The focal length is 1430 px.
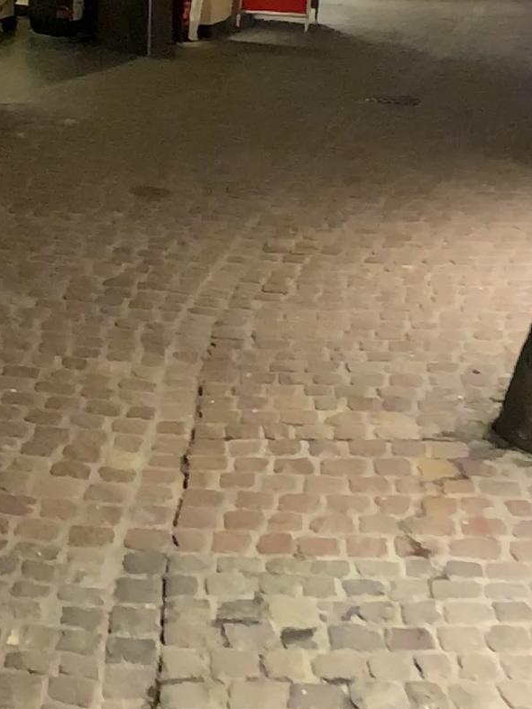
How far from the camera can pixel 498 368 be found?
424 centimetres

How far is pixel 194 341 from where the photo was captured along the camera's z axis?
14.3 feet

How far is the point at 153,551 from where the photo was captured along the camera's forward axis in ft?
9.98

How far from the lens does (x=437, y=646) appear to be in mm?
2718

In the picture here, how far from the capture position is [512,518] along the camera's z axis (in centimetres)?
325

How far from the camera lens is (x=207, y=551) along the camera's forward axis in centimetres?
306

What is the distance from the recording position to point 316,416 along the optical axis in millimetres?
3808
